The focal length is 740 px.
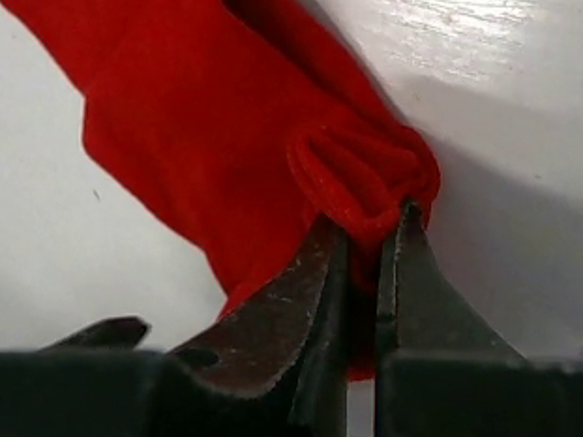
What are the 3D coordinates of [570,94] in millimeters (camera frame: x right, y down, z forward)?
(47, -21, 119)

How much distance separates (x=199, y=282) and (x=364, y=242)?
11.2 cm

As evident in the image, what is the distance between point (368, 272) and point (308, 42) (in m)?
0.057

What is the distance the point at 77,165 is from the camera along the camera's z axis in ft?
0.800

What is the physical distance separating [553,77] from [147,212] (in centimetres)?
14.0

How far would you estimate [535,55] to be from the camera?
120 millimetres

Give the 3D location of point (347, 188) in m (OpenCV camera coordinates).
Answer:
(0.011, -0.006, 0.142)

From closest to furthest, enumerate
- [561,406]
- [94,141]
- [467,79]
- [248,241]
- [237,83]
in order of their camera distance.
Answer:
[561,406] < [467,79] < [237,83] < [248,241] < [94,141]

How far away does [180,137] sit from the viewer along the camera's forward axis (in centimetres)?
18.1

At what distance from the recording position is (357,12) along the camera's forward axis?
142mm

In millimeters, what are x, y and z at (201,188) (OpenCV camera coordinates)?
(-21, -8, 184)

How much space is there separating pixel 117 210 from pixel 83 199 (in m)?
0.018

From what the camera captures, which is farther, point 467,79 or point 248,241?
point 248,241

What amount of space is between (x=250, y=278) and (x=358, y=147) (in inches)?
2.17

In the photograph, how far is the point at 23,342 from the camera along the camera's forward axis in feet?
1.137

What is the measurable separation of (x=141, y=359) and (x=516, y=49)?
0.103 metres

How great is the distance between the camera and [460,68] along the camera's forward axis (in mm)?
132

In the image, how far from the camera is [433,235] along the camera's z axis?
155 mm

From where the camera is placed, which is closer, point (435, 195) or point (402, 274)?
point (402, 274)

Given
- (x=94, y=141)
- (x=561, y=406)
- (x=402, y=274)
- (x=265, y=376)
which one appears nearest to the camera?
(x=561, y=406)

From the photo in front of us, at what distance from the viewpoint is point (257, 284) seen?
18.3 cm

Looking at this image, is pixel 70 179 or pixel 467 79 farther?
pixel 70 179

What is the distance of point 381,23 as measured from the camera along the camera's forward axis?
139mm
